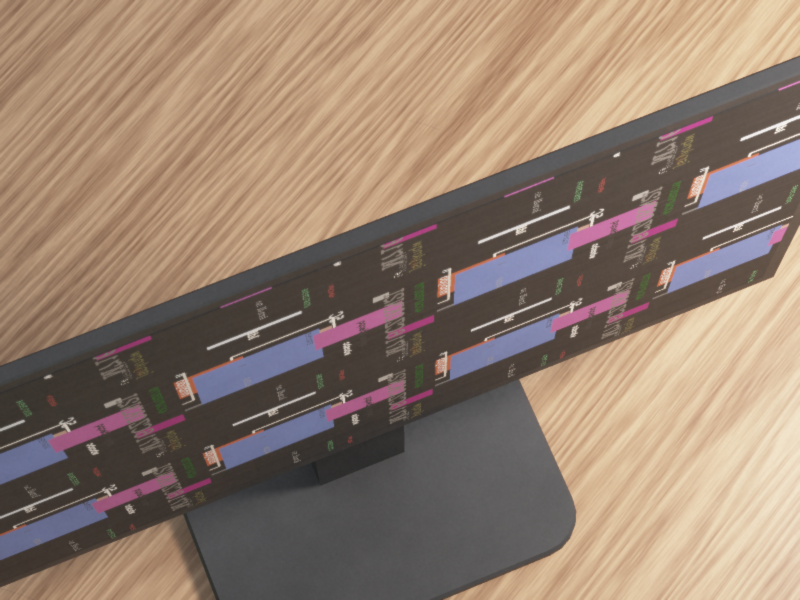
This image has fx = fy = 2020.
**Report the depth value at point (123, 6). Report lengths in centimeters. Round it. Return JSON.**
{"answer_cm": 133}

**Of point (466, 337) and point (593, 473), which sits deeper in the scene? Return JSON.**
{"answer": "point (593, 473)"}

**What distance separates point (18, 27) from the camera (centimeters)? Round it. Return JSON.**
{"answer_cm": 133}

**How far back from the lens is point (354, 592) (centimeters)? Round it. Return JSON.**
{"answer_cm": 120}

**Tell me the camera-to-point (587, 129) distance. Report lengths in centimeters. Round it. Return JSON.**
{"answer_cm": 130}

